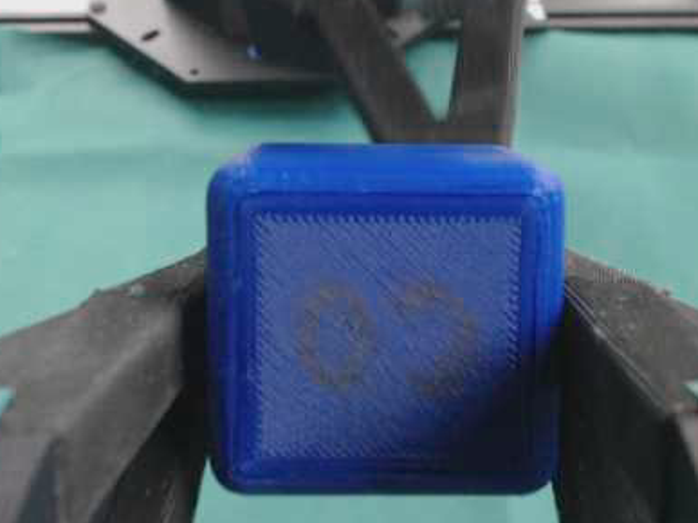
**Is the block seen at <383, 323> or point <451, 518> the nearer one?**
the block seen at <383, 323>

**dist the block seen at <383, 323> to point <623, 403> in cm?**
approx. 2.7 centimeters

**From the camera, how far is point <0, 91> in cm?**
approx. 59.3 centimeters

**what is distance of point <128, 291> to the camera
Measure in cm.**
approx. 13.9 centimeters

**Check whether point <6, 202> lies at a greater depth than point <691, 35>. (yes/no)**
no

**How distant is point <264, 394> from point <128, 291> in cm?**
approx. 2.2 centimeters

**If I'm looking through this camera, how far away is point <623, 403> in cm?**
approx. 12.0 centimeters

